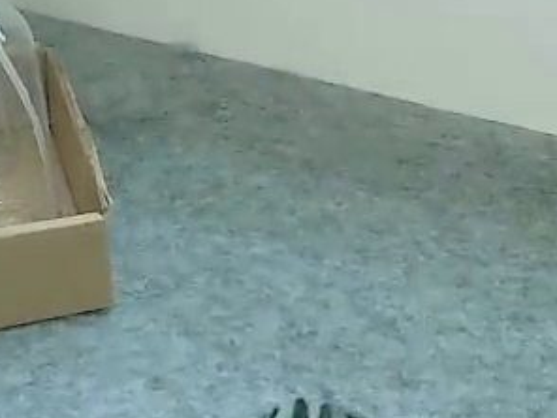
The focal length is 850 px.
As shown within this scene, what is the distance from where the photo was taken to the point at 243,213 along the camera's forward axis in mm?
372

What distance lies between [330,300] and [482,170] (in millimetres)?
128

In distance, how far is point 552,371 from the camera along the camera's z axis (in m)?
0.295

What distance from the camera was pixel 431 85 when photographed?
18.22 inches

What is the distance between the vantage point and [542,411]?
279 mm

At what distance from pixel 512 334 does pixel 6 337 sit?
0.182 metres

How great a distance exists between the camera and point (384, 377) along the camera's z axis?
29.1 centimetres

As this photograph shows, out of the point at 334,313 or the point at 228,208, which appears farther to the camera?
the point at 228,208

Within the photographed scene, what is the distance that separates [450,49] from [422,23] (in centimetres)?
2.0

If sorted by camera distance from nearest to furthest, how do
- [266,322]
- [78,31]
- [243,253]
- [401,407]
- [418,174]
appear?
1. [401,407]
2. [266,322]
3. [243,253]
4. [418,174]
5. [78,31]

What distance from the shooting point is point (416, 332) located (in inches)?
12.23

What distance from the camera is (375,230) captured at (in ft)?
1.196

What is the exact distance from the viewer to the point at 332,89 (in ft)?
1.564

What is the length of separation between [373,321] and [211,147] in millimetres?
143

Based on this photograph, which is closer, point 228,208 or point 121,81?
point 228,208

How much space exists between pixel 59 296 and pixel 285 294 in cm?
8.1

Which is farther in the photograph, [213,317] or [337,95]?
[337,95]

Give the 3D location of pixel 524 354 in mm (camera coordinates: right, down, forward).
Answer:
(90, 53, 302)

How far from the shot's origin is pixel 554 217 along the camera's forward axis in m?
0.378

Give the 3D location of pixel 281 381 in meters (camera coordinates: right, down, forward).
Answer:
(0.001, 0.059, 0.288)

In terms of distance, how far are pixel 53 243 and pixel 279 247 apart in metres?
0.096

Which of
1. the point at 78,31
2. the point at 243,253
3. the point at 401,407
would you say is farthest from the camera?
the point at 78,31

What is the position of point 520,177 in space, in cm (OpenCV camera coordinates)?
(11.8, -1.5, 40.5)
